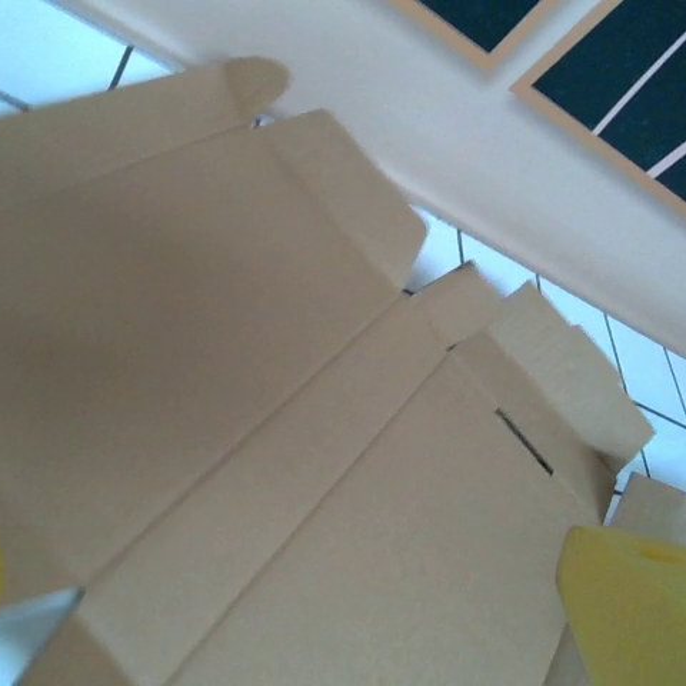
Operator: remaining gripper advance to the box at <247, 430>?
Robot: Approximately 175 mm.
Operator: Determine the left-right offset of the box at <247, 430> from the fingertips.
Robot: Left 15 mm.
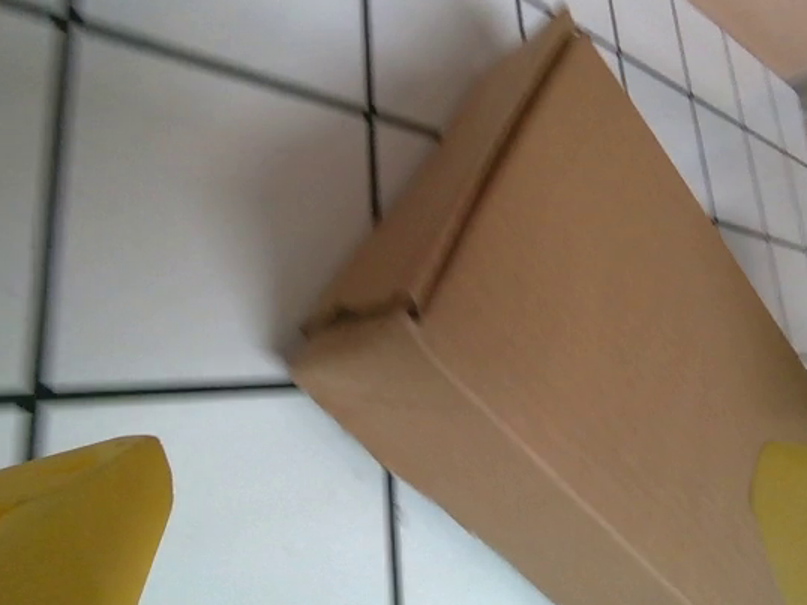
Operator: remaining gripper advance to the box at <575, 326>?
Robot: Approximately 91 mm.
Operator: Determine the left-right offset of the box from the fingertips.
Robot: Right 38 mm.
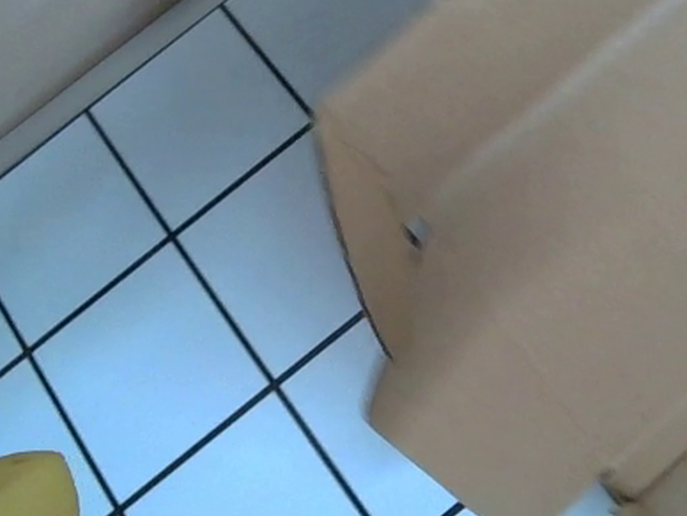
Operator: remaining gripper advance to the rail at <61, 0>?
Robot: Approximately 329 mm.
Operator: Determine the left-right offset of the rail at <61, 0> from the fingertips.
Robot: Left 196 mm.
